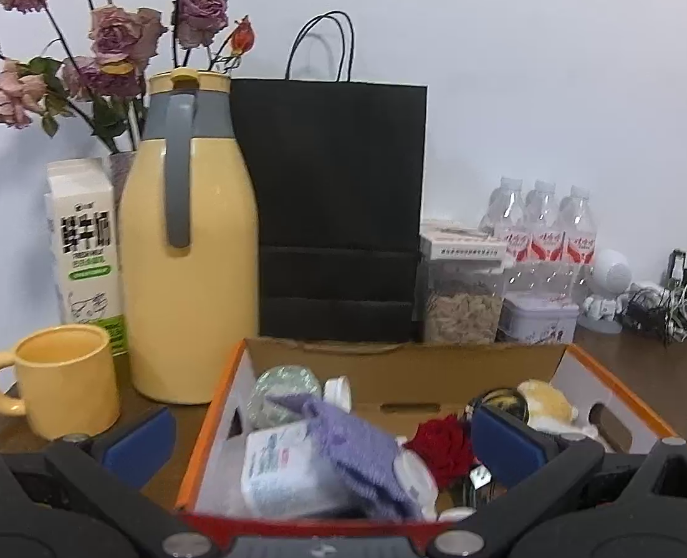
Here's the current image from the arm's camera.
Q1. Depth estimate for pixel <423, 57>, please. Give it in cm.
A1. 61.1 cm.

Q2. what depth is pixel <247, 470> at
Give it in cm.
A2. 24.8 cm.

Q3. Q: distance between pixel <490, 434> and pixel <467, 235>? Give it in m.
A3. 0.464 m.

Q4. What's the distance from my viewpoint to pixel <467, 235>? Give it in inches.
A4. 22.2 in.

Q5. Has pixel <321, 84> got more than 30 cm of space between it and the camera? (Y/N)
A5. Y.

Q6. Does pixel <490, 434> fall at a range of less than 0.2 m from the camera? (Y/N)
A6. Y.

